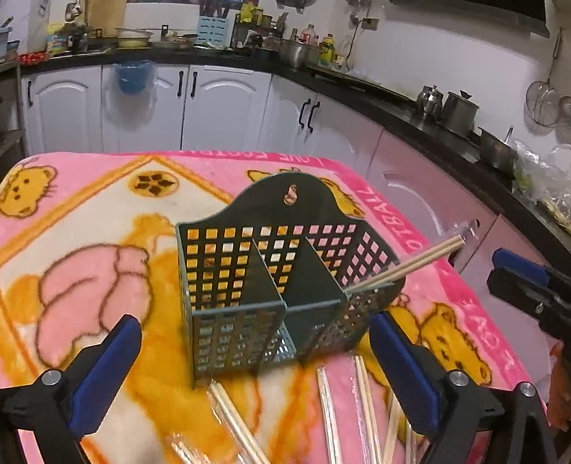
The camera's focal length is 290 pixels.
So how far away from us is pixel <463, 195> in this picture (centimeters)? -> About 50.7 cm.
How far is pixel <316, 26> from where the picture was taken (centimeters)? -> About 160.3 cm.
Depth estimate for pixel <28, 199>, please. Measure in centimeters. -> About 32.7 cm.
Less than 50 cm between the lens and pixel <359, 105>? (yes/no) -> No.
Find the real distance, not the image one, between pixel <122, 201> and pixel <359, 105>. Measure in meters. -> About 0.673 m.
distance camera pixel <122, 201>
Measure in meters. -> About 0.387 m.
